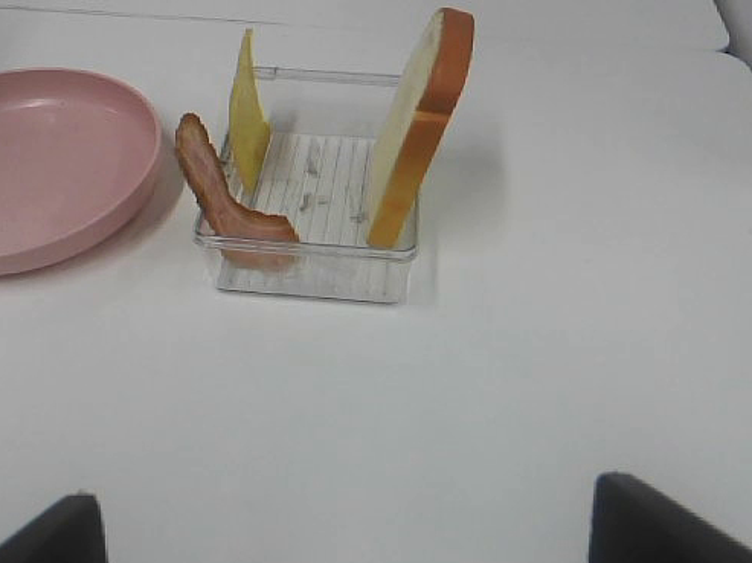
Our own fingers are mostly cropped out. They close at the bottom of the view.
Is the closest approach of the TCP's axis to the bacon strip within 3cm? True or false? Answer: false
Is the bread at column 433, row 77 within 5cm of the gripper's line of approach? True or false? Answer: false
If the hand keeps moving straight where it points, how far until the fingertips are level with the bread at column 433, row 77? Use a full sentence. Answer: Ignoring sideways offset, the bread at column 433, row 77 is ahead of the fingertips along the approach axis by 34.0cm.
